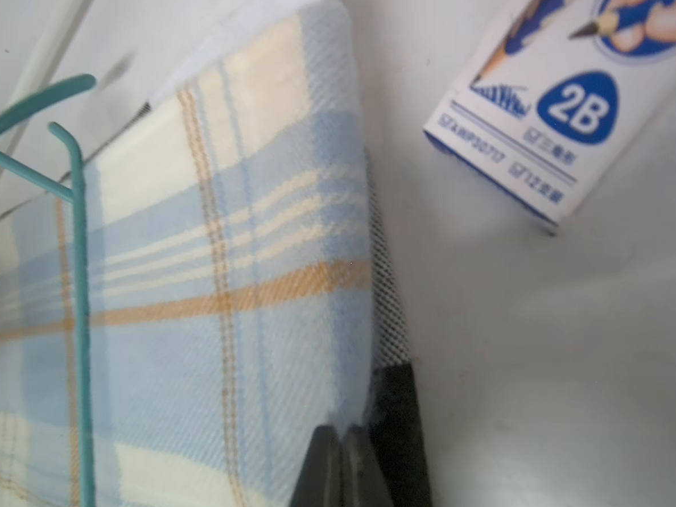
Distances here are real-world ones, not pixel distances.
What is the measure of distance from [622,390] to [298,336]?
0.292ft

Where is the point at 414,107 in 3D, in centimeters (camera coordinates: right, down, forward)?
(2.7, -4.8, 13.3)

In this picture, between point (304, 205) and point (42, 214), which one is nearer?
point (304, 205)

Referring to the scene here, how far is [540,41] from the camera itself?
10.1 cm

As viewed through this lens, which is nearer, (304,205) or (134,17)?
(304,205)

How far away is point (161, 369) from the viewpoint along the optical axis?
15.7 cm

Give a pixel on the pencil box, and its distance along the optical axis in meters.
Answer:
(610, 66), 0.093 meters

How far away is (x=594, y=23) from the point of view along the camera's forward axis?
94mm

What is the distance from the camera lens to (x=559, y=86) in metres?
0.10

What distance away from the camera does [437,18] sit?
128 millimetres

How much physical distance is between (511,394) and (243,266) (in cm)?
9.4

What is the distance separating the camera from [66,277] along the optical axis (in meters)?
0.22

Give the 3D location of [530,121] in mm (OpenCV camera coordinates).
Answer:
(52, -34, 103)

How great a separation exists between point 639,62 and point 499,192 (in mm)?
44

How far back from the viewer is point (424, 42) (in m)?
0.13

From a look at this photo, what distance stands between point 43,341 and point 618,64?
0.31 metres

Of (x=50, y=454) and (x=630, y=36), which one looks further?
(x=50, y=454)

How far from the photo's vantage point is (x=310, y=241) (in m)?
0.12
